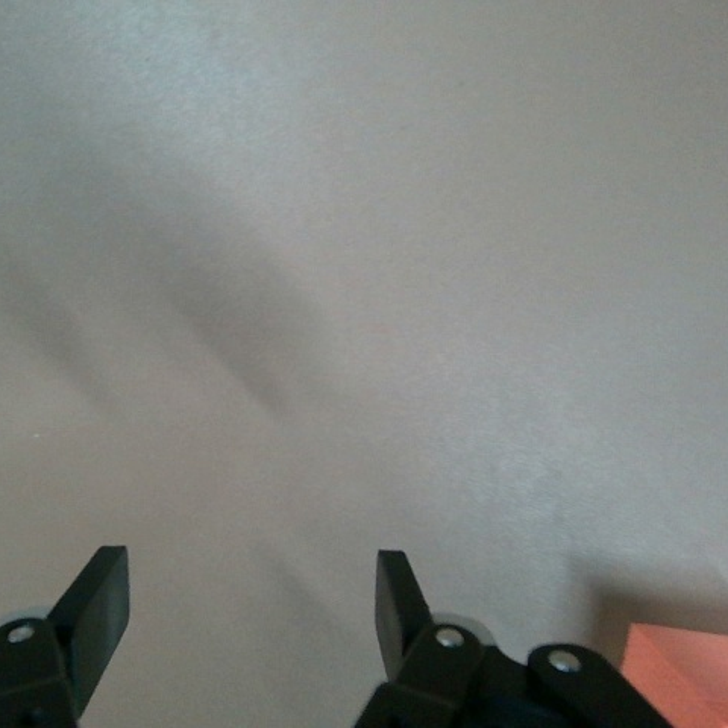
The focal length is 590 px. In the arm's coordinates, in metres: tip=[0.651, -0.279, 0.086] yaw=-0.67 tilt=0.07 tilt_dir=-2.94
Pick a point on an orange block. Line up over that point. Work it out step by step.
Orange block: at (706, 681)
Where the gripper would land: (274, 484)
Offset right in the image ≈ 0.176 m
Offset up in the image ≈ -0.079 m
Image right, in the arm's axes = (cos(yaw), sin(yaw)) = (cos(-0.67), sin(-0.67)) = (0.784, -0.621)
Image up, in the arm's axes = (-sin(yaw), cos(yaw)) = (0.621, 0.784)
Move = offset right × image right + offset up × image up = 0.176 × (0.784, -0.621) + (-0.079) × (0.621, 0.784) = (0.089, -0.171) m
Goal = tip + move = (0.651, -0.279) + (0.089, -0.171) = (0.740, -0.450) m
Length of the move = √(0.089² + (-0.171)²) = 0.193 m
Lined up already (within 0.02 m)? 0.193 ≥ 0.02, so no
